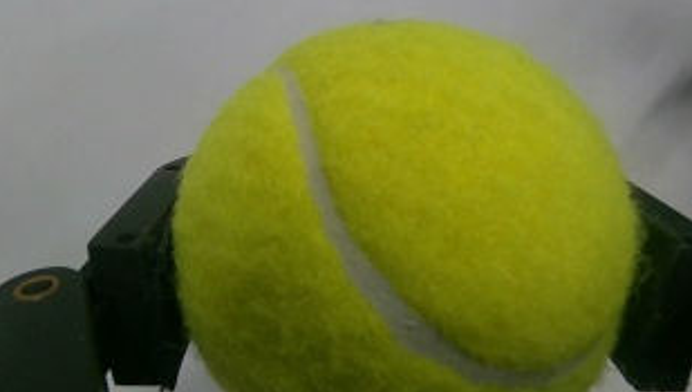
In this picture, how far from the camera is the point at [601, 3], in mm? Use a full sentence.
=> In camera coordinates, the point at [601, 3] has a depth of 321 mm.
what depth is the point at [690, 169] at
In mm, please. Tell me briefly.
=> The point at [690, 169] sits 307 mm from the camera.
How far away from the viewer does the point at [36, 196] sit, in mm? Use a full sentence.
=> Measured from the camera, the point at [36, 196] is 187 mm away.
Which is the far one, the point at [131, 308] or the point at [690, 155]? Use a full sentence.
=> Of the point at [131, 308] and the point at [690, 155], the camera is farther from the point at [690, 155].
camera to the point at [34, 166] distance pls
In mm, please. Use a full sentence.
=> The z-distance from the camera to the point at [34, 166] is 189 mm.
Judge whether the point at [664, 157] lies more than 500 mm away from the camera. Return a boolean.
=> false
